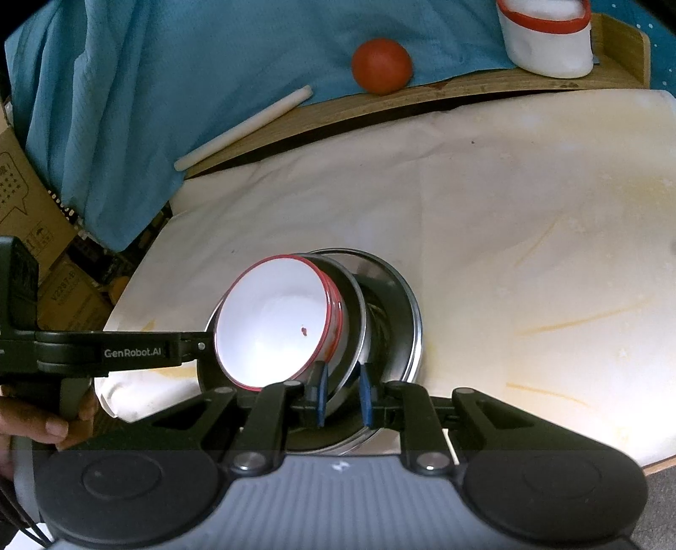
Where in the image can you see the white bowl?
(270, 325)

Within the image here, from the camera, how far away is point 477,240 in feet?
0.68

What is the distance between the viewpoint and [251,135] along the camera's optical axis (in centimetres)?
34.7

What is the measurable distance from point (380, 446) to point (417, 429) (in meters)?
0.10

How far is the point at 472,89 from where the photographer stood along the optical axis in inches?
9.40

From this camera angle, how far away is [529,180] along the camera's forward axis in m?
0.23

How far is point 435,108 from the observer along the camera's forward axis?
30.5 cm

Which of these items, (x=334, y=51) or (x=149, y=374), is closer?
(x=149, y=374)

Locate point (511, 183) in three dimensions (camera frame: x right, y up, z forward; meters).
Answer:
(0.147, 0.093, 0.229)

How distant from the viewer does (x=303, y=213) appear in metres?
0.28

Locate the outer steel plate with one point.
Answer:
[405, 312]

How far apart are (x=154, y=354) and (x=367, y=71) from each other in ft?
1.00

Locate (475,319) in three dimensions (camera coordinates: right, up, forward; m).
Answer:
(0.080, -0.017, 0.174)

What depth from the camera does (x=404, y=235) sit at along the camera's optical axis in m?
0.23

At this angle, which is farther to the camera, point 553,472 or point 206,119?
point 206,119

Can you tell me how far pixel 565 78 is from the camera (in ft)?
0.63

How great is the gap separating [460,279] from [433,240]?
41 mm

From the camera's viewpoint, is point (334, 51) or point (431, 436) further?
point (334, 51)

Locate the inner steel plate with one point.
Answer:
(354,309)

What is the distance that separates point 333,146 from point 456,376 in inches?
11.35
